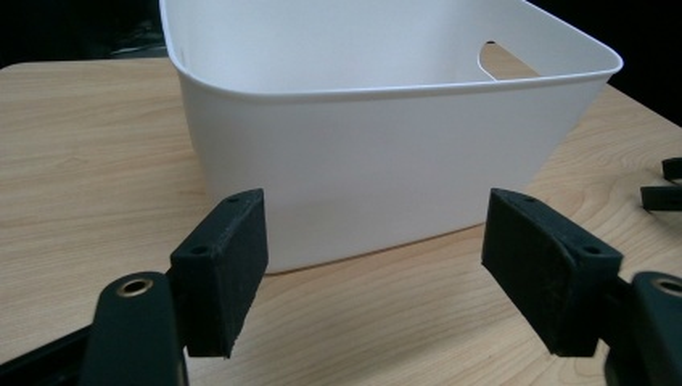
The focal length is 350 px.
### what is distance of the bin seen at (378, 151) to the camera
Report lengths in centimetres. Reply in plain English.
Maybe 17.2 centimeters.

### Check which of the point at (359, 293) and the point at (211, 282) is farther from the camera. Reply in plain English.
It would be the point at (359, 293).

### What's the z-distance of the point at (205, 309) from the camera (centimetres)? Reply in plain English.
Approximately 7.0 centimeters.

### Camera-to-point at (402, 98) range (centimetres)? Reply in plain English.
Looks like 15.0 centimeters.

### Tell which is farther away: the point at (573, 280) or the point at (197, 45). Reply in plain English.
The point at (197, 45) is the farther one.

